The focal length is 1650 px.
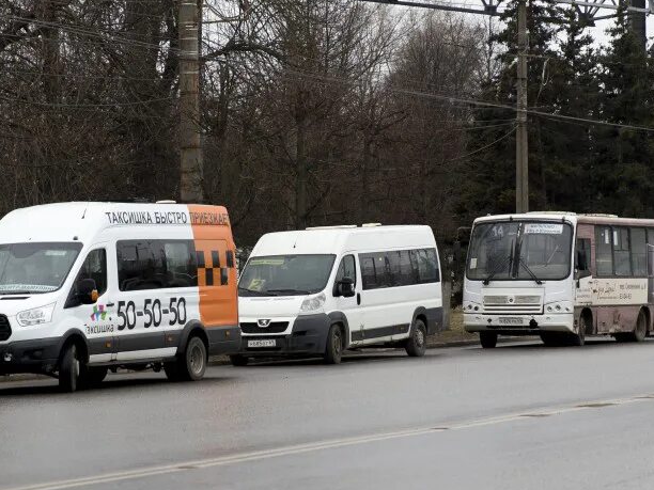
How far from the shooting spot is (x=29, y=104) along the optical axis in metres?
30.5

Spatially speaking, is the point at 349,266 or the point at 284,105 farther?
the point at 284,105

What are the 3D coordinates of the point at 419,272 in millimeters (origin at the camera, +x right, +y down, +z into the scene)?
(1820, 548, 32621)

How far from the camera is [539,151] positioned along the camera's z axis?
5909 centimetres

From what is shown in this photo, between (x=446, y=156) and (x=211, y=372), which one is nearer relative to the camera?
(x=211, y=372)

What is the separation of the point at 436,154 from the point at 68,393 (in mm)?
29853

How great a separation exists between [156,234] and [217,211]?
2.22m

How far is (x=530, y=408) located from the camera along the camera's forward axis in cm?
1808

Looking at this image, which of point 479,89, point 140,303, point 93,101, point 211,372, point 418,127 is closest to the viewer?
point 140,303

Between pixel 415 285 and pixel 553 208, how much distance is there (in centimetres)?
2801

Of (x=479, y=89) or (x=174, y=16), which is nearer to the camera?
(x=174, y=16)

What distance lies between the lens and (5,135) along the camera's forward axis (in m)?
30.0

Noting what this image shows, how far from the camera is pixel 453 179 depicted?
53.0 meters

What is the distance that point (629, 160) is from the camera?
6132cm

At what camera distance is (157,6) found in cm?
3432

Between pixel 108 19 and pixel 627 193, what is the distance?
30675 millimetres

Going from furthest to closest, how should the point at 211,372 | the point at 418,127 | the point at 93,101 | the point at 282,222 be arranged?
the point at 418,127 → the point at 282,222 → the point at 93,101 → the point at 211,372

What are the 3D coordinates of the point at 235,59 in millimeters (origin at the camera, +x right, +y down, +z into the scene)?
(-1968, -4003, 35524)

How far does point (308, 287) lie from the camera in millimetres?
29096

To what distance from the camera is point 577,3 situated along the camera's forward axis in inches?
2136

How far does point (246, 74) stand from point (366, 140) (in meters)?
6.77

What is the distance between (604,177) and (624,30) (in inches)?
217

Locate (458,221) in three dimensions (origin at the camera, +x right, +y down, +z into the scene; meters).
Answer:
(4.30, -0.77, 54.03)
